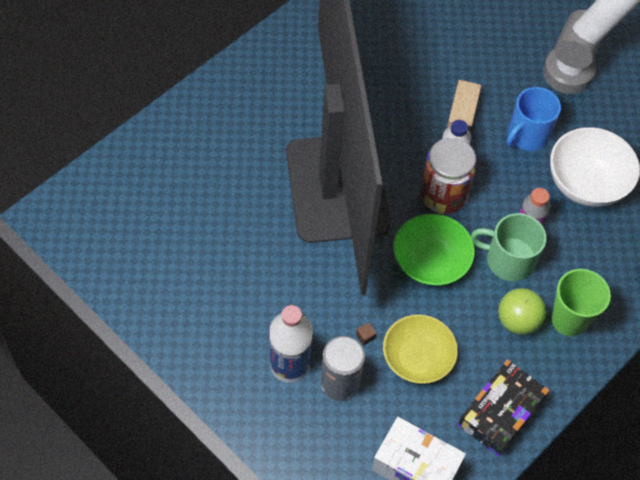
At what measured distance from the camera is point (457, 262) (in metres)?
2.071

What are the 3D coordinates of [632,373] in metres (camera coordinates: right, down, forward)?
(0.712, 0.304, 2.677)

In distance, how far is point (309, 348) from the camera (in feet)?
6.178

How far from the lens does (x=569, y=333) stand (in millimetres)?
2007

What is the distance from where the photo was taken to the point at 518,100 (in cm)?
215.1

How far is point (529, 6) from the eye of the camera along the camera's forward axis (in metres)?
2.377

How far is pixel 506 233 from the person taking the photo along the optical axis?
208.9 centimetres

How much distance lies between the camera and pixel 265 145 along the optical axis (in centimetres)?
219.1

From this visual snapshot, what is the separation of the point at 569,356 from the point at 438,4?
0.791 m

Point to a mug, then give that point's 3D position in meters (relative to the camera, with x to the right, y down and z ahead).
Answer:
(537,111), at (0.411, -0.243, 2.223)

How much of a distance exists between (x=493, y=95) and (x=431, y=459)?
0.772m

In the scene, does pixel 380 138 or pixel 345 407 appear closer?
pixel 345 407

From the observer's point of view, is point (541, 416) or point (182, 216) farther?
point (182, 216)

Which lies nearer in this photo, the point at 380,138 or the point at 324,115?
the point at 324,115

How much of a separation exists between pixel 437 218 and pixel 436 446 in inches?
17.07

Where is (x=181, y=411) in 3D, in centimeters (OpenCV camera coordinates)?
(-19.0, 23.5, 161.0)

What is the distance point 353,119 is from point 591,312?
556 millimetres

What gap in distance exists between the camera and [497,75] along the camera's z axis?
2.289 m
